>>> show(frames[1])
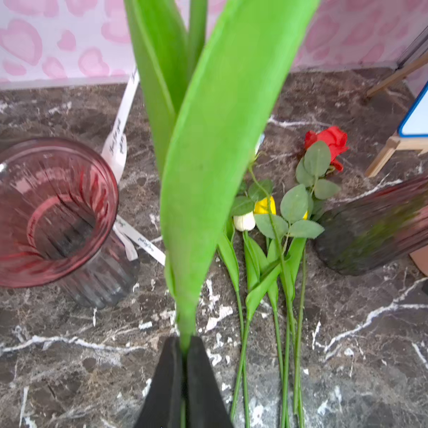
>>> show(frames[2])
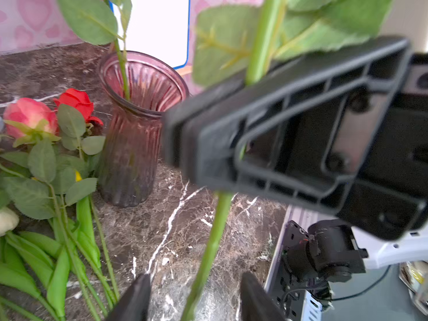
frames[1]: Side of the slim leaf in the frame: right.
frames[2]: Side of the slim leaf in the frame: left.
